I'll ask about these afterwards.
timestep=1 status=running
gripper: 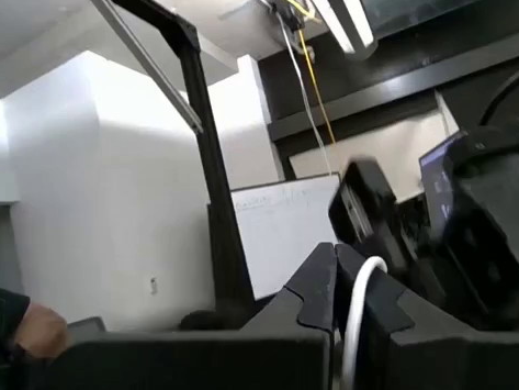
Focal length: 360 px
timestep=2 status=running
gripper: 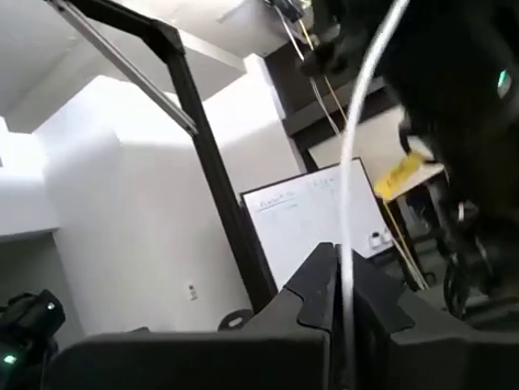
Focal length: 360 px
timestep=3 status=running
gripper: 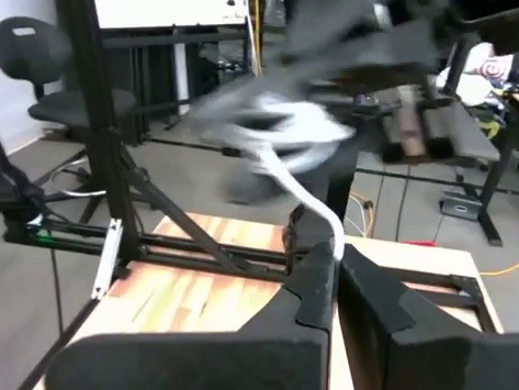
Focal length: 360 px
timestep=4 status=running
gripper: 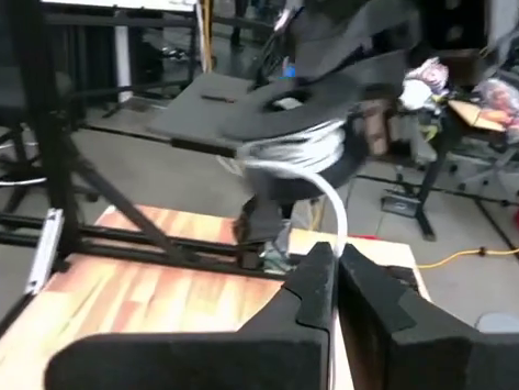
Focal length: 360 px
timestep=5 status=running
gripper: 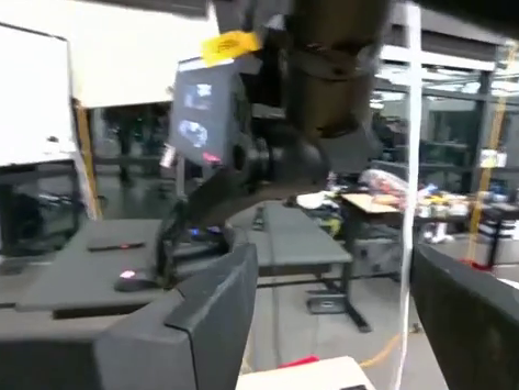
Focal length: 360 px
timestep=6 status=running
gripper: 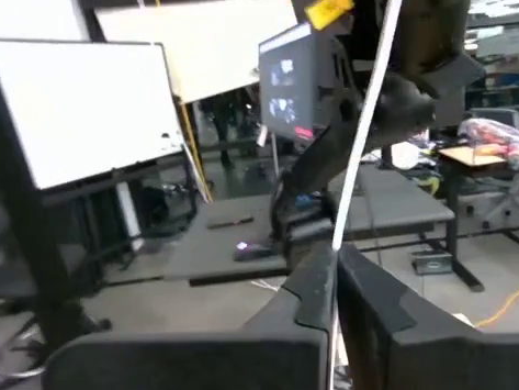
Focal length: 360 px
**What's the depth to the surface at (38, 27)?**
Roughly 2.77 meters.

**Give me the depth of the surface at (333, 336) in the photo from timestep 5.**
Roughly 2.27 meters.

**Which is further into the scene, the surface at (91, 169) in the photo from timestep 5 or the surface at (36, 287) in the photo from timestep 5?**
The surface at (91, 169) in the photo from timestep 5.

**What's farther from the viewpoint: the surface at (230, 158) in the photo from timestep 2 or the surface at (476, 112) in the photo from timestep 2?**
The surface at (230, 158) in the photo from timestep 2.

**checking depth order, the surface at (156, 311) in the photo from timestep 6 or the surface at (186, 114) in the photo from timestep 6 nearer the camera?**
The surface at (156, 311) in the photo from timestep 6.

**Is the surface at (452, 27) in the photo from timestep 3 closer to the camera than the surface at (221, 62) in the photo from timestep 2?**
Yes.

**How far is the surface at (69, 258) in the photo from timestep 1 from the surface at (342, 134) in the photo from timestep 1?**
Roughly 2.62 meters.

